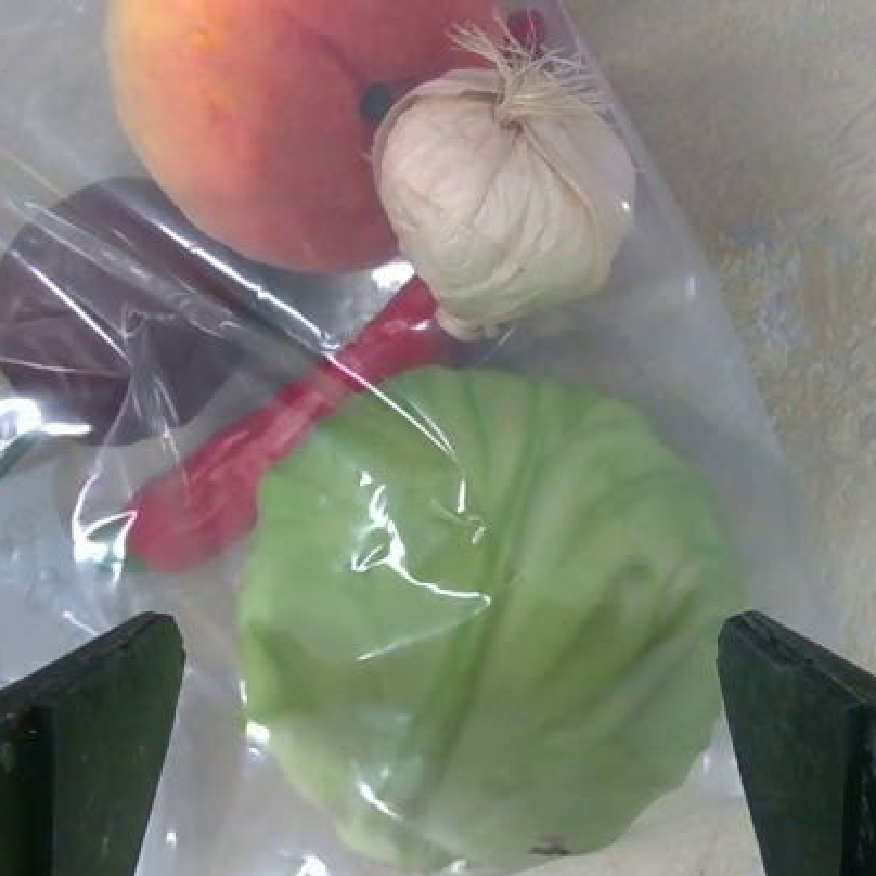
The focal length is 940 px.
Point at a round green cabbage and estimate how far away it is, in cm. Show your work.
Pixel: (495, 586)
Opposite edges: (441, 865), (533, 377)
Apparent size = sqrt((533 - 441)^2 + (865 - 377)^2) = 497 px
Actual size ≈ 8.8 cm
Distance = focal length * actual size / apparent size = 940 * 8.8 / 497 = 16.6 cm
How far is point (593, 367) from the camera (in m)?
0.209
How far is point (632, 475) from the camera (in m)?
0.159
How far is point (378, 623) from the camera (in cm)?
16.1
